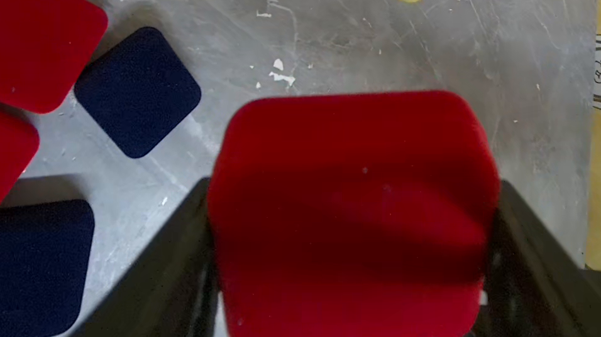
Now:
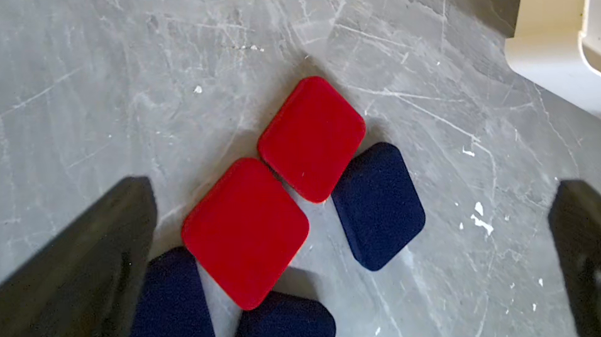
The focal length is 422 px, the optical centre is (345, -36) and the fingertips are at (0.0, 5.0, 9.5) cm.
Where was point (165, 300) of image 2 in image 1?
out of view
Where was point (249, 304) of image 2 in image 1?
out of view
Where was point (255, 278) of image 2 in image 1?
out of view
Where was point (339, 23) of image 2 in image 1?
out of view
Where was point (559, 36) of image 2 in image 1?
out of view
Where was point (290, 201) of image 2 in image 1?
[6, 117]
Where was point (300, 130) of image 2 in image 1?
out of view
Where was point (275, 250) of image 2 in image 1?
out of view
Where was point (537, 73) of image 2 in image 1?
out of view
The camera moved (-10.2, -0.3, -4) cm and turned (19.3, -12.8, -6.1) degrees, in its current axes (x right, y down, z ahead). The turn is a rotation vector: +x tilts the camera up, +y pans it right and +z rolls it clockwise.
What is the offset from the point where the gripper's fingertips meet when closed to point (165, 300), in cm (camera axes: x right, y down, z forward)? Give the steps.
Match in image 1: out of view, so can't triangulate
Estimated depth ≈ 21.0 cm
Right of the camera ≈ -9.0 cm
Down from the camera ≈ 15.7 cm
From the fingertips = (right, down, depth) − fingertips = (-9.0, 15.7, 21.0) − (0.0, 5.0, 9.5) = (-9.0, 10.7, 11.5) cm
If I closed now, would that point be between the fingertips? no
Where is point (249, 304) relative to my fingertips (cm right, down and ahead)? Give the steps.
Match in image 1: out of view, so can't triangulate
Estimated depth ≈ 22.9 cm
Right of the camera ≈ -5.2 cm
Down from the camera ≈ 17.3 cm
From the fingertips = (right, down, depth) − fingertips = (-5.2, 17.3, 22.9) − (0.0, 5.0, 9.5) = (-5.2, 12.3, 13.4) cm
If I closed now, would that point be between the fingertips? no
